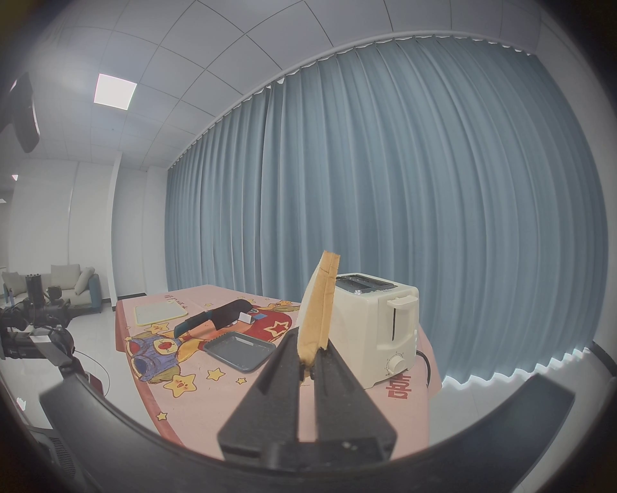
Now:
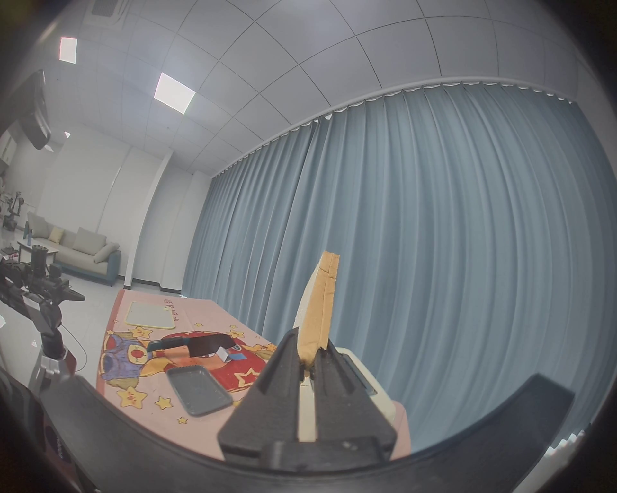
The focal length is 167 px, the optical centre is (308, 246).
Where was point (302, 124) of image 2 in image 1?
[254, 93]
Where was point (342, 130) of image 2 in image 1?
[298, 93]
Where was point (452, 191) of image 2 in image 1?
[412, 137]
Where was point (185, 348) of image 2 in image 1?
[209, 323]
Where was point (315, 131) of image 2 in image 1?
[270, 97]
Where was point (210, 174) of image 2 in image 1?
[164, 166]
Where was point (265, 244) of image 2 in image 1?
[243, 219]
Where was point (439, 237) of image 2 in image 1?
[407, 179]
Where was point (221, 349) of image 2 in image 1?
[242, 314]
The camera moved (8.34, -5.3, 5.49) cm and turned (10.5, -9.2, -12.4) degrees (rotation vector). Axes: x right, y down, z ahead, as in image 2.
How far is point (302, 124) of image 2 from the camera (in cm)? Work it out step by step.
Same point in image 1: (254, 93)
Lens distortion: too large to triangulate
Depth by eye ≈ 184.5 cm
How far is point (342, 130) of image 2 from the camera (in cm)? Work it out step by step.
Same point in image 1: (298, 93)
Lens distortion: too large to triangulate
Depth by eye ≈ 140.3 cm
